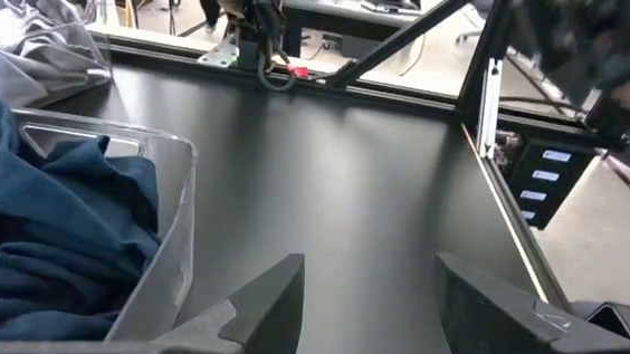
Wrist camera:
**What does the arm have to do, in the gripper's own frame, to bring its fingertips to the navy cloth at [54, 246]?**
left: 15.0 cm, down: 2.4 cm, forward: 6.2 cm

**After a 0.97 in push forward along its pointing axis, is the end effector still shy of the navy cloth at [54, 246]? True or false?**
true

